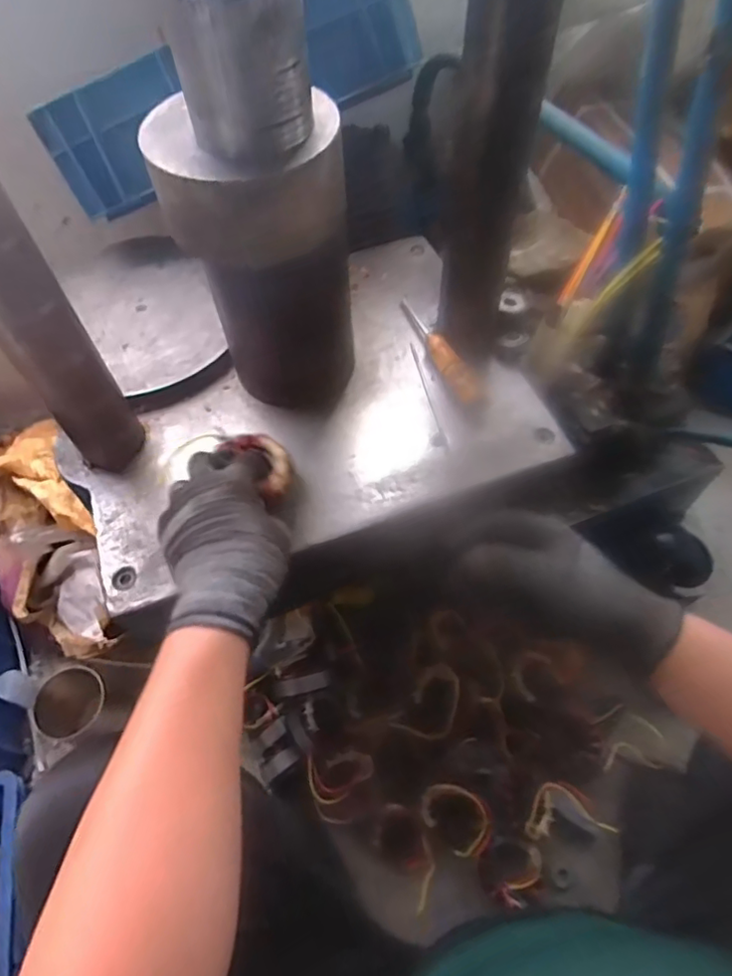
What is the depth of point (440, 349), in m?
0.627
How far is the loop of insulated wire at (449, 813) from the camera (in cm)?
69.8
